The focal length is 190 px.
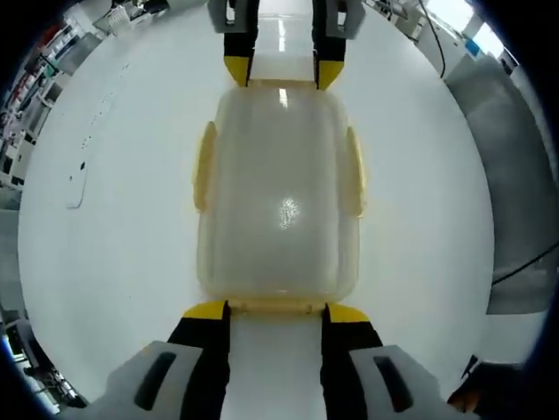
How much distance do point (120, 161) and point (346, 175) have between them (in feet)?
0.71

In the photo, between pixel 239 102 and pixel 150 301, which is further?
pixel 239 102

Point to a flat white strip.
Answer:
(77, 184)

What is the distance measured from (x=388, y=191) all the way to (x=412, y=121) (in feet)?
0.35

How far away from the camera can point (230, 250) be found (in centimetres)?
12.6

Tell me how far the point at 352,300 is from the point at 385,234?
0.187 ft

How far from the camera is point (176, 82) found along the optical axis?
0.520 feet

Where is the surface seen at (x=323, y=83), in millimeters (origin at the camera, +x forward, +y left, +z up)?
(132, -38, 109)

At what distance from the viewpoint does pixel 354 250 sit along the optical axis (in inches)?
5.06

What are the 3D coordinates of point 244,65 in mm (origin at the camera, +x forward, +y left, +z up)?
(113, 26, 113)

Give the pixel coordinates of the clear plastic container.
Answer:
[278,191]

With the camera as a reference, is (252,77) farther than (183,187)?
Yes

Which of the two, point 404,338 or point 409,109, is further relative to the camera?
point 409,109

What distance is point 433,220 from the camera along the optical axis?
0.442ft

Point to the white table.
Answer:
(111, 262)

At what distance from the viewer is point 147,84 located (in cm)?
16.1

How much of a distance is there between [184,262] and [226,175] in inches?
2.86

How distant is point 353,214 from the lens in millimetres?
133

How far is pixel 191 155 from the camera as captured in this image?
13.9 centimetres

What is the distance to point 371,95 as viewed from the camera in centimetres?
15.9
